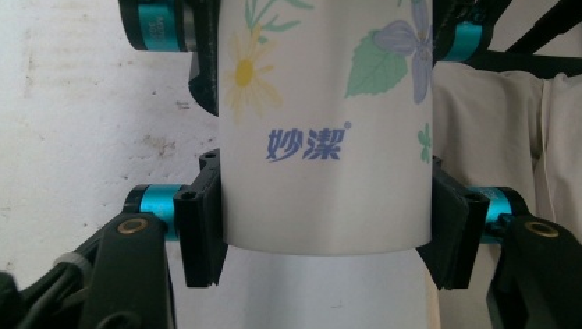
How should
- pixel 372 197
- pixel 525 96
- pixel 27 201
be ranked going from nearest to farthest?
pixel 372 197
pixel 27 201
pixel 525 96

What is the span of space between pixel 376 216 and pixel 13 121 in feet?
0.763

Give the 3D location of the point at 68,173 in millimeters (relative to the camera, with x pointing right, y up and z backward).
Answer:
(-138, -6, -185)

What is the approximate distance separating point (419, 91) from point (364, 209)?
2.9 cm

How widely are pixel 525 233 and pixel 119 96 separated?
220 mm

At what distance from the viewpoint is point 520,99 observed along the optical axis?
0.363 meters

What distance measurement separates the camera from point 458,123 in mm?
350

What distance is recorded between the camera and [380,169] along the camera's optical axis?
62 millimetres

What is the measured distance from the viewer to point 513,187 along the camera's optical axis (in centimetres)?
33.7

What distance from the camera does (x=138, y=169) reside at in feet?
0.626

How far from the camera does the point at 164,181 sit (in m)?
0.191

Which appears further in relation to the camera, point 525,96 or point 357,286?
point 525,96

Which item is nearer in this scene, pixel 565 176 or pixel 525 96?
pixel 565 176

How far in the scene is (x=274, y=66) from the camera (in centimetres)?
6.0

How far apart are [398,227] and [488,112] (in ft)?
1.215

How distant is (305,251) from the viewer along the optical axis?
0.062 meters

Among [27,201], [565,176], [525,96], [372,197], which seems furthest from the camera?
[525,96]

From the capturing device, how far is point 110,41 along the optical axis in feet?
0.672

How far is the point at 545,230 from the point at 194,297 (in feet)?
0.573

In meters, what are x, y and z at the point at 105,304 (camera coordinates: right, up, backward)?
(-0.029, -0.022, -0.046)

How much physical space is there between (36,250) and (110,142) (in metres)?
0.075

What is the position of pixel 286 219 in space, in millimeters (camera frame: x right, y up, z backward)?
(-1, -11, -62)

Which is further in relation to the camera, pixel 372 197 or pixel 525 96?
pixel 525 96
